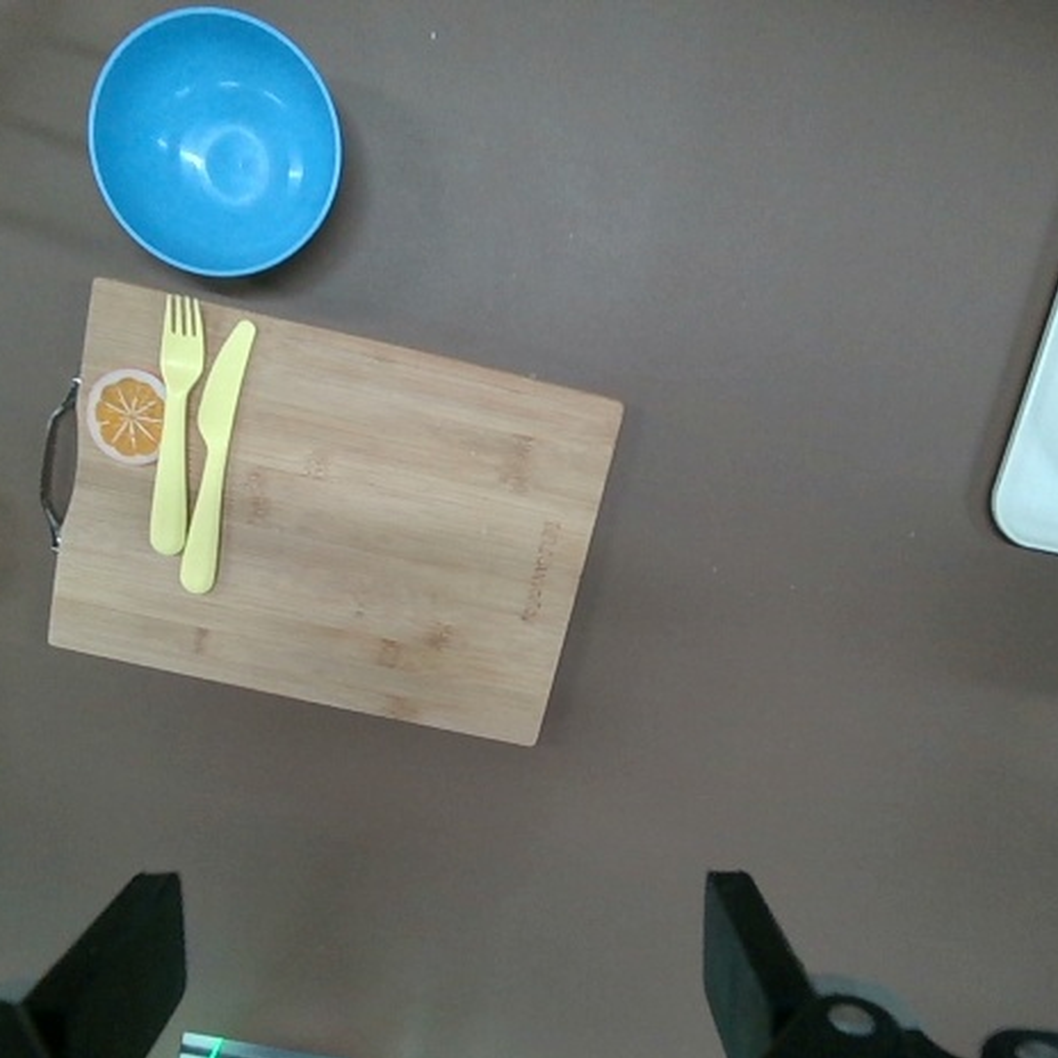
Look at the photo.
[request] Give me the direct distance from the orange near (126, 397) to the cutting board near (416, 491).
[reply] 7 inches.
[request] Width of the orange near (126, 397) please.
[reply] 2 inches.
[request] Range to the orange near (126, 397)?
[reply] 21 inches.
